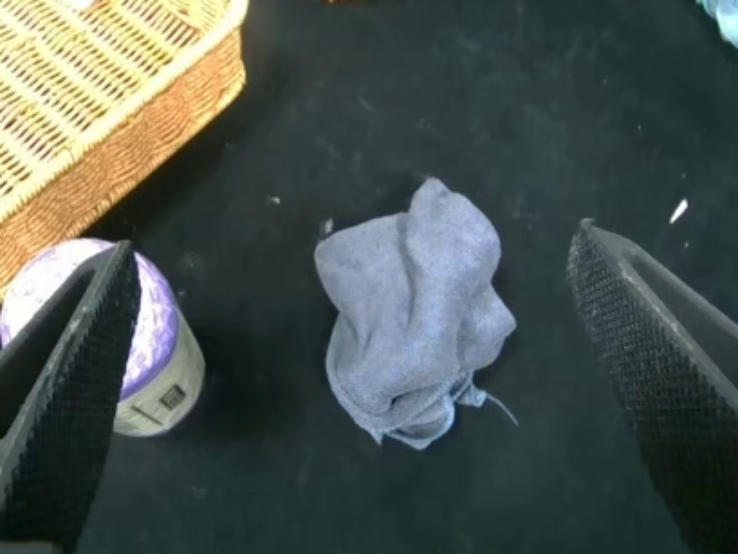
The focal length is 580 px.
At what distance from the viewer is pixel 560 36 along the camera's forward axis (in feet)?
1.423

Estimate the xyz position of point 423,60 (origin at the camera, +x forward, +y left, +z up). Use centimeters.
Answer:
(40.3, -3.6, 14.8)

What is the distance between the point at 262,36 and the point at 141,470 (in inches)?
11.09

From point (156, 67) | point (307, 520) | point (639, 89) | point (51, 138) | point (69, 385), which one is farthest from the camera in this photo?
point (639, 89)

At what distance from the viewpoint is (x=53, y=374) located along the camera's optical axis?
0.081 m

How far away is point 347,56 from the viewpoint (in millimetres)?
392

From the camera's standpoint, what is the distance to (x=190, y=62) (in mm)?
296

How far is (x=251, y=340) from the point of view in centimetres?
31.4

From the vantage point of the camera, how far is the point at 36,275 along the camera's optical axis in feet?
0.652

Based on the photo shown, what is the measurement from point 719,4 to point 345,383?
39.3 cm

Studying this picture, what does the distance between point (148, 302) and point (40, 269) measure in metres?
0.042

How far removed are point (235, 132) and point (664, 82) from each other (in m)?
0.308

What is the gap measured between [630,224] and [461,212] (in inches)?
6.01

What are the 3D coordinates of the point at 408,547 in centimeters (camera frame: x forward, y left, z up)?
(29.3, -1.9, -13.4)

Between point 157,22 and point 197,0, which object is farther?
point 157,22

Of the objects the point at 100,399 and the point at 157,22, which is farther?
the point at 157,22

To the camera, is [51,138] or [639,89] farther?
[639,89]

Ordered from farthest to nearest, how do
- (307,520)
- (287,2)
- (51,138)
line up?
(287,2) > (51,138) > (307,520)

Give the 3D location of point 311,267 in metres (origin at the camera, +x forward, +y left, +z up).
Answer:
(0.335, 0.034, 0.005)

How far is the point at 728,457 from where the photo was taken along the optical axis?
82 mm

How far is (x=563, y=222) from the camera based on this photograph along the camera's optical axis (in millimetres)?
378

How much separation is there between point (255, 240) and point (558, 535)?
0.224 metres

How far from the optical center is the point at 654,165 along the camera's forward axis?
1.340 feet
